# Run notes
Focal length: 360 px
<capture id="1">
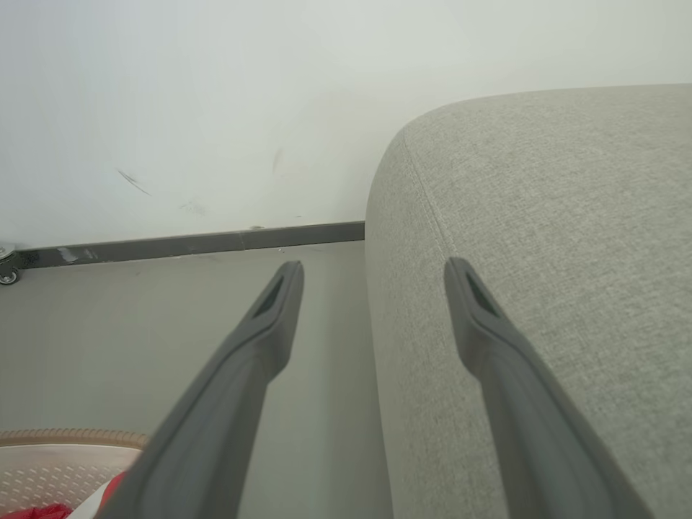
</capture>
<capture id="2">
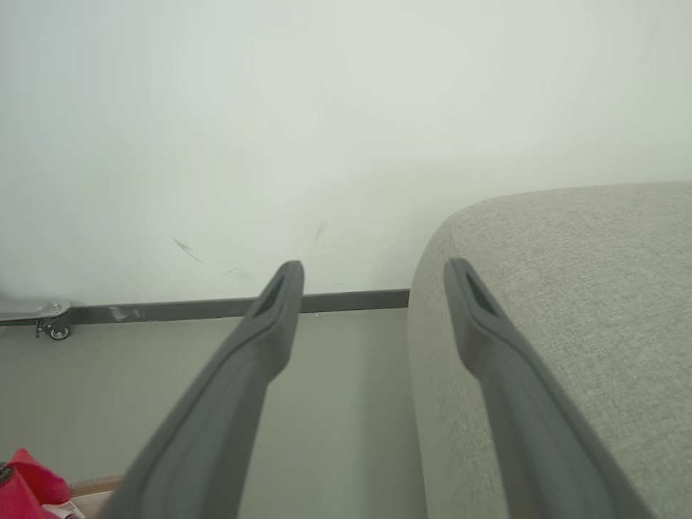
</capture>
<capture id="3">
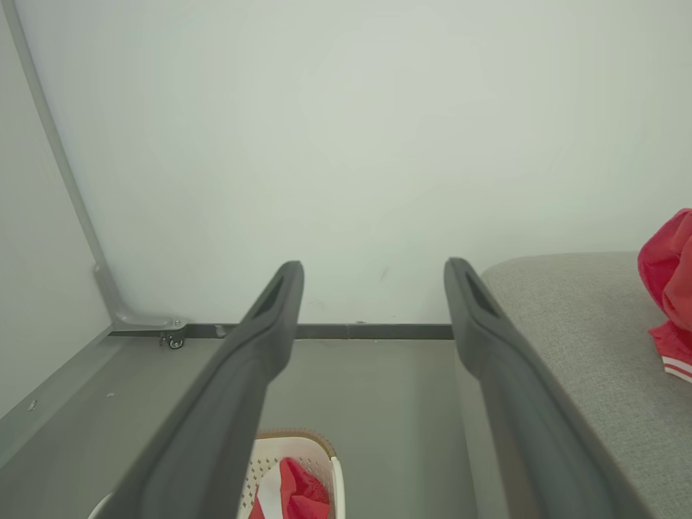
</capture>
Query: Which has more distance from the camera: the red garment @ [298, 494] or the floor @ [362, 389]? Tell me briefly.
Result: The farther one is the floor.
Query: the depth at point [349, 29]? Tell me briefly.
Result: Around 26 inches.
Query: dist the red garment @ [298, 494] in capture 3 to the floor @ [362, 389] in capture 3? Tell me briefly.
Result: Approximately 13 inches.
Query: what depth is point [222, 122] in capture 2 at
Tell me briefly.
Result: About 23 inches.
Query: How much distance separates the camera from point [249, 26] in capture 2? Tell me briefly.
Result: 20 inches, roughly.
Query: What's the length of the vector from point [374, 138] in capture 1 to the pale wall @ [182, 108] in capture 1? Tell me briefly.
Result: They're about 13 inches apart.
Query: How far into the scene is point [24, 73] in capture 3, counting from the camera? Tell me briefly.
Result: Maybe 31 inches.
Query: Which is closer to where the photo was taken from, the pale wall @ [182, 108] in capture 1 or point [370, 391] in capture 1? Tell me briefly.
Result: Looks like point [370, 391] in capture 1.
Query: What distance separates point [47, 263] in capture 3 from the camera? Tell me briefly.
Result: It's 32 inches away.
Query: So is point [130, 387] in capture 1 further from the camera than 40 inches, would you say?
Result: no
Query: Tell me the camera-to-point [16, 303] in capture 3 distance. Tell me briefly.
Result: It's about 30 inches away.
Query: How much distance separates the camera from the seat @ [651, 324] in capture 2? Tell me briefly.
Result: Maybe 7 inches.
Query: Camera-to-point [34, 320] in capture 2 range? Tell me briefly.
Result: About 31 inches from the camera.
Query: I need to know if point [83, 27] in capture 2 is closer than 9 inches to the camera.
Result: no
